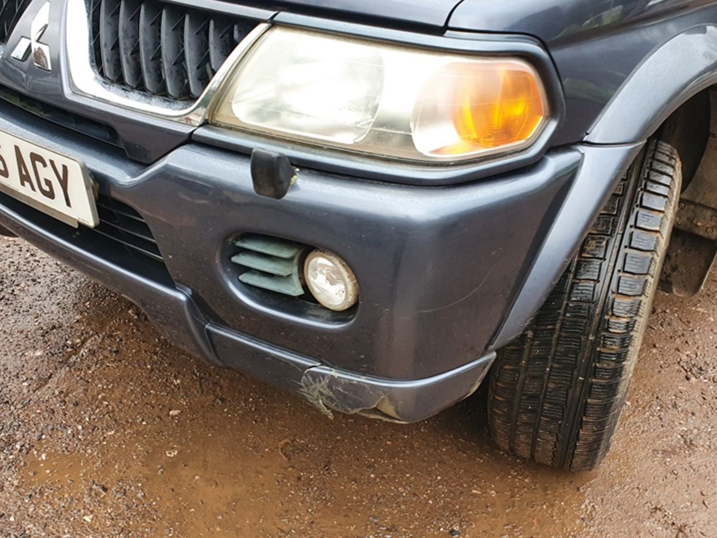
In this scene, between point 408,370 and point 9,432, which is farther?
point 9,432

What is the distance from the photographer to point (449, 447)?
6.83ft

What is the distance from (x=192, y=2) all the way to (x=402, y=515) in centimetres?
125

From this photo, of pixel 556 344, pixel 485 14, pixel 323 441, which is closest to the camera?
pixel 485 14

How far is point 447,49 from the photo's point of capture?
125cm

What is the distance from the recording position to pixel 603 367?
1.71 metres

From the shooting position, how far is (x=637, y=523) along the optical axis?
1.90 m

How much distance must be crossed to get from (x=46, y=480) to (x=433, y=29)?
1391 millimetres

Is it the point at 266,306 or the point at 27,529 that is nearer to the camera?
the point at 266,306

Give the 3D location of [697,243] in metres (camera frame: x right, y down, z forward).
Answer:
(1.02, -0.08, 2.32)

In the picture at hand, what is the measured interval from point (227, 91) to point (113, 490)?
1.04 meters

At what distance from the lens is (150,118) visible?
1411 millimetres

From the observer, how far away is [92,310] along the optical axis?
2.49 metres

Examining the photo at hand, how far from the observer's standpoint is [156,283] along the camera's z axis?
153 cm

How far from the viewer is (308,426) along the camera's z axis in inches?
82.5

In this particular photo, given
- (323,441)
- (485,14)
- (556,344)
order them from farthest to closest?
(323,441) → (556,344) → (485,14)

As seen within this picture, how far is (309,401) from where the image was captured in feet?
4.93

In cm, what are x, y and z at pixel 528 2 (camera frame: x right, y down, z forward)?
(28, -44, 128)

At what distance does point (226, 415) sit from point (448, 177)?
112cm

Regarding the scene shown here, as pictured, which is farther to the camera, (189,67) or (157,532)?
(157,532)

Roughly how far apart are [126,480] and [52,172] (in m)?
0.79

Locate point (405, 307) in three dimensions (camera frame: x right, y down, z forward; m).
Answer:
(0.08, 0.07, 1.30)

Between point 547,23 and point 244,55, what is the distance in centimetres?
52
